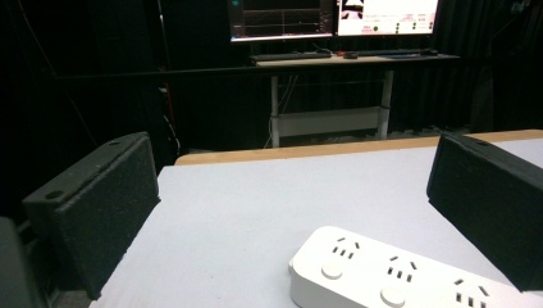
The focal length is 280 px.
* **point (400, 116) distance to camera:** 245.6 cm
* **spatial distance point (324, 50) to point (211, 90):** 87.9 cm
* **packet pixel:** No packet in view
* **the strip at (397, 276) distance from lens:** 20.0 cm
